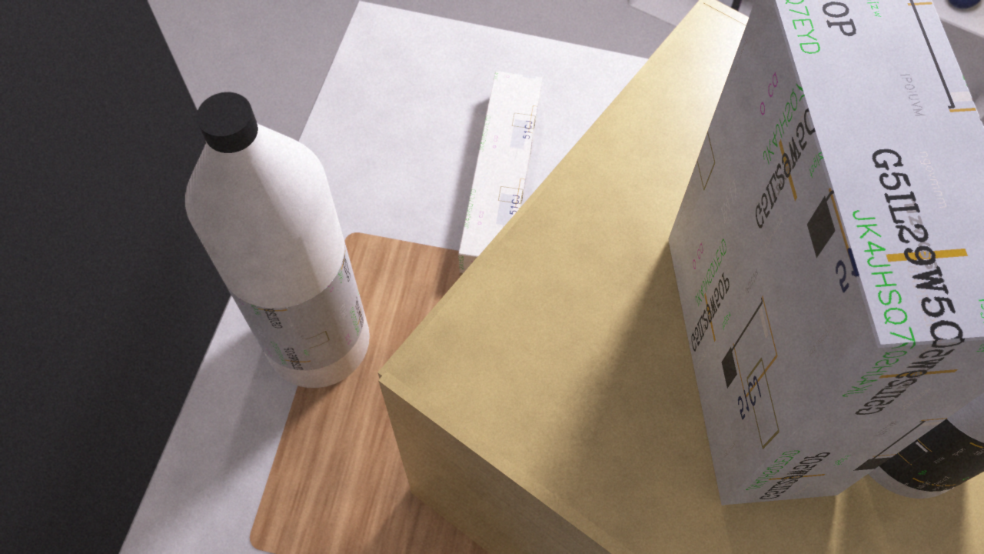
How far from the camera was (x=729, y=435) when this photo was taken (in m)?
0.438

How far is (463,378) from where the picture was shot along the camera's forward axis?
492 millimetres

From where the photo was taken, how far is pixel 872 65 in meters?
0.327

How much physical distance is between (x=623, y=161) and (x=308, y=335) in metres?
0.263

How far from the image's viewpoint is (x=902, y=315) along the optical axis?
0.282 meters

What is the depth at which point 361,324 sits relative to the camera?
0.728 m

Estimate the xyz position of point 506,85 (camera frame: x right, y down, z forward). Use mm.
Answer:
(14, -181, 853)

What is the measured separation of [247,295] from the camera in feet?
1.973

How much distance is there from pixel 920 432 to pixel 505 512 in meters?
0.251

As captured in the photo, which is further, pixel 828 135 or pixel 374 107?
pixel 374 107

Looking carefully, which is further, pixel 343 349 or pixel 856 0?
pixel 343 349

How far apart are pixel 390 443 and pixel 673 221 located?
31.8cm

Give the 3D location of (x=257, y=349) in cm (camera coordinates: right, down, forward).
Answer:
(-19.9, 6.2, 76.7)

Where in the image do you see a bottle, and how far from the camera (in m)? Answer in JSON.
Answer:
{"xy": [277, 244], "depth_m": 0.545}

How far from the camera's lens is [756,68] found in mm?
365

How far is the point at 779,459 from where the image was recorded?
38.9 cm

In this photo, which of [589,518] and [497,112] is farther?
[497,112]

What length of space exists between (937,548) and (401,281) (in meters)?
0.477
